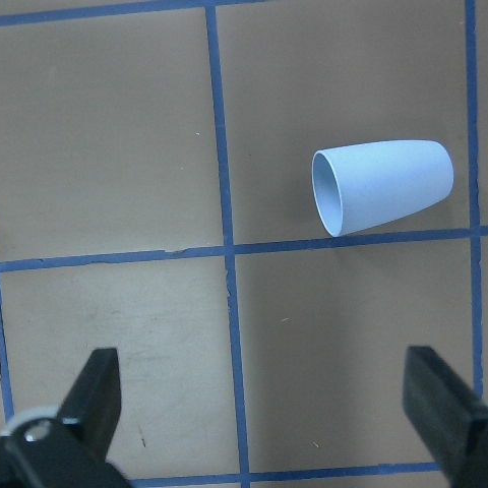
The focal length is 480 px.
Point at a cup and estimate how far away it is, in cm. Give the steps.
Pixel: (373, 183)
Edge pixels: (314, 197), (451, 160)
Apparent size = sqrt((451 - 314)^2 + (197 - 160)^2) = 142 px
Physical size ≈ 12.0 cm
Depth = focal length * physical size / apparent size = 480 * 12.0 / 142 = 40.6 cm
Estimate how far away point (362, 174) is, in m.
0.388
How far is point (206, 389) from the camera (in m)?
0.486
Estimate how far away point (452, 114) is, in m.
0.451
